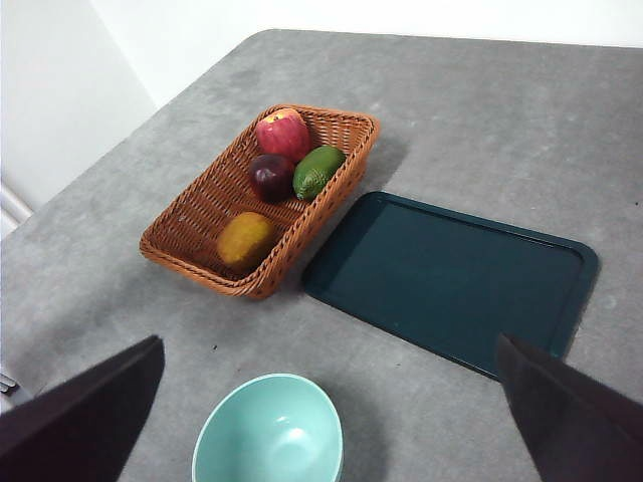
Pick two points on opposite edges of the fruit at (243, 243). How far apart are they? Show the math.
Physical span: about 6.9 cm
Endpoints: (226, 266), (264, 217)
Span in the image = sqrt((264 - 226)^2 + (266 - 217)^2) = 62 px
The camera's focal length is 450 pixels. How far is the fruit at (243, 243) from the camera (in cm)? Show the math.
Depth = focal length * physical span / span in the image = 450 * 6.9 / 62 = 50.1 cm
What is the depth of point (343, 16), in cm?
85.6
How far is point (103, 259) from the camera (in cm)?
62.7
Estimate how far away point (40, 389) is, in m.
0.509
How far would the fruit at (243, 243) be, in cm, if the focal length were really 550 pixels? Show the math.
Depth = focal length * physical span / span in the image = 550 * 6.9 / 62 = 61.2 cm
